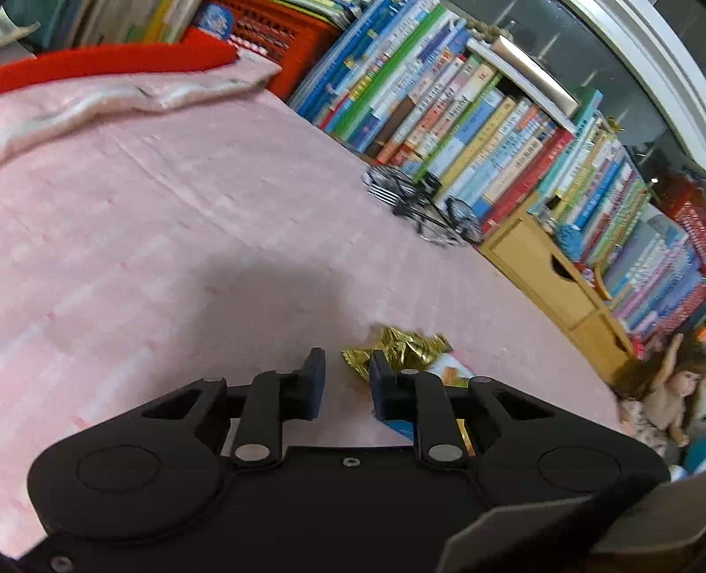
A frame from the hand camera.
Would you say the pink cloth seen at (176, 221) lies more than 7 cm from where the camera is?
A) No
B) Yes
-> B
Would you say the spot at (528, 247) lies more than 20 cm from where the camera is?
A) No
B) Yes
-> B
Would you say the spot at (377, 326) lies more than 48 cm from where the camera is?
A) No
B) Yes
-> A
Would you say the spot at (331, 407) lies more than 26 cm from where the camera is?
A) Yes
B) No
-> B
